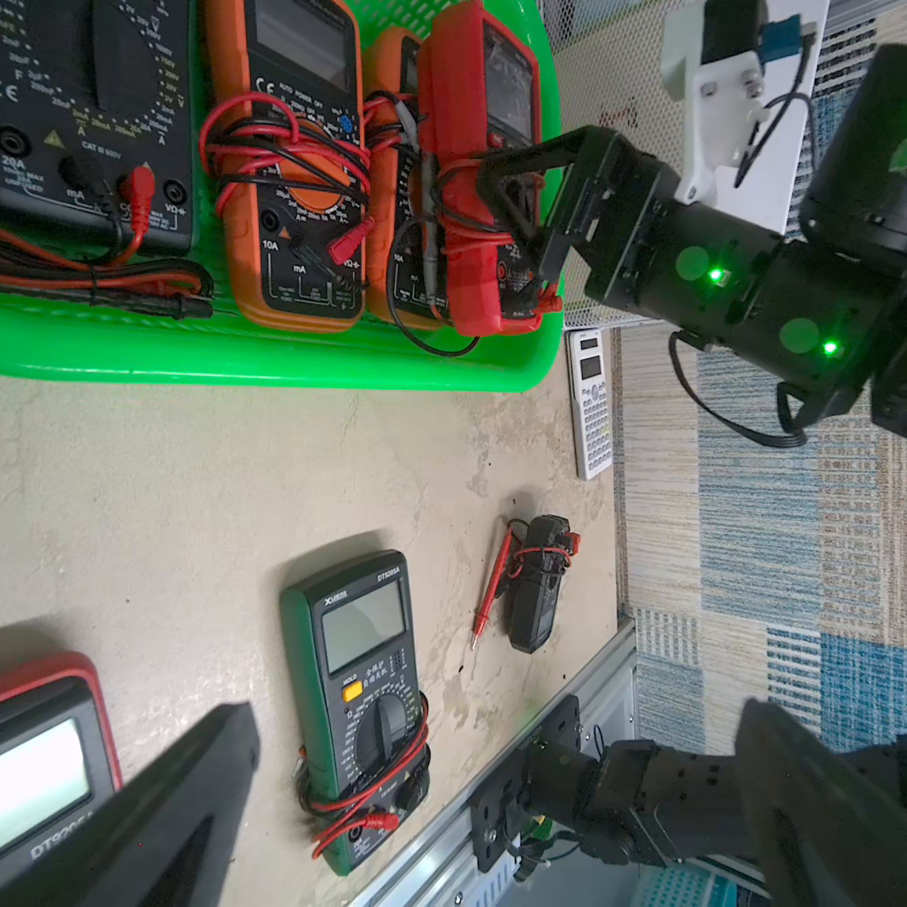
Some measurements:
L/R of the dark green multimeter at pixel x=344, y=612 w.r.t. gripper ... left
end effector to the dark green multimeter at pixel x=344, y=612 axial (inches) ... 6.7
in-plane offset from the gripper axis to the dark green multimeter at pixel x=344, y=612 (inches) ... 3.7 to the left, 5.5 down
